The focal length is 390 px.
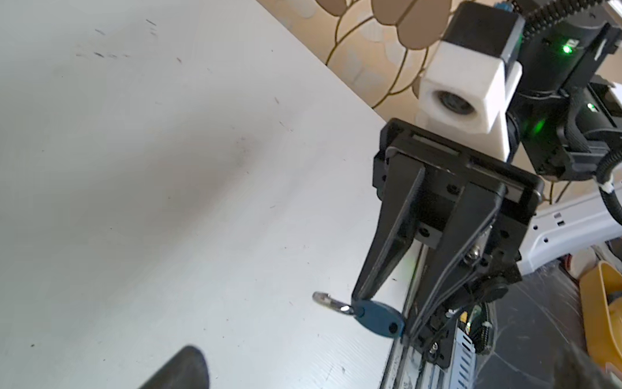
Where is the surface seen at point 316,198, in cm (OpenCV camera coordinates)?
(1.3, 0.2, 55.5)

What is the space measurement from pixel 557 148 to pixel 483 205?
119 mm

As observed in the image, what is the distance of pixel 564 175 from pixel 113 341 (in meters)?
0.389

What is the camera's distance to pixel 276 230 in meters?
0.501

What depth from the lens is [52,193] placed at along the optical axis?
1.339ft

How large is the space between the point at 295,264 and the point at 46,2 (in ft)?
1.370

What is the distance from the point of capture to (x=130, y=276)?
40.3 cm

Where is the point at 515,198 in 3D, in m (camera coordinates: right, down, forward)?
(0.117, 0.002, 0.204)

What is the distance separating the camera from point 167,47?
560 millimetres

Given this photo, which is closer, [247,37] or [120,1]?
[120,1]

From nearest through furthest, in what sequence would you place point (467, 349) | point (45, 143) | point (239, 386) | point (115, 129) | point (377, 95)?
point (239, 386)
point (45, 143)
point (115, 129)
point (467, 349)
point (377, 95)

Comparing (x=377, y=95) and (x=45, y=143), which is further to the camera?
(x=377, y=95)

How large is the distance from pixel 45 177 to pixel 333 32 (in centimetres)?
53.7

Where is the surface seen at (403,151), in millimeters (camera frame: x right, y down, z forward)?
(55, -24, 218)

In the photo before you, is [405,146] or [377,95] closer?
[405,146]

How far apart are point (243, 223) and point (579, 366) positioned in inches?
16.85

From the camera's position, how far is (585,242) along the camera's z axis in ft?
1.377

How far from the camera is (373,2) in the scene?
0.689 meters

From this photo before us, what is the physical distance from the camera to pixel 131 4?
0.567m

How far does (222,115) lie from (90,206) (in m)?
0.192

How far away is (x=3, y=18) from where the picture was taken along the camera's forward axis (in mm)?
471

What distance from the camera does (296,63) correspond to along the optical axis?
2.249ft

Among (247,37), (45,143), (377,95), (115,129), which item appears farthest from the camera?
(377,95)
